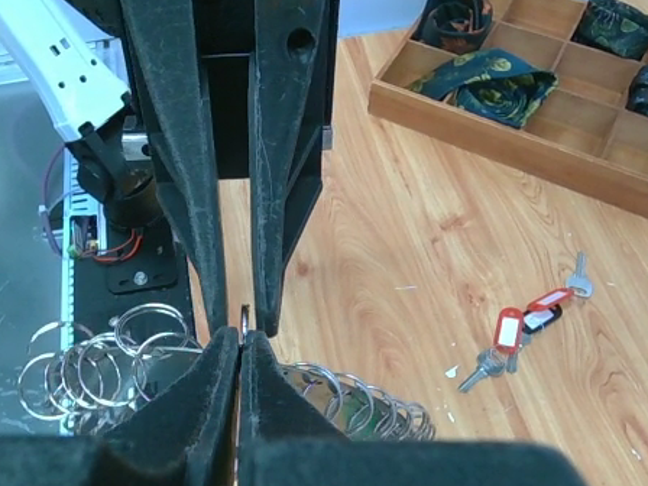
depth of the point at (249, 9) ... 165 mm.
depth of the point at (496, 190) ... 643 mm.
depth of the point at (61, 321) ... 527 mm.
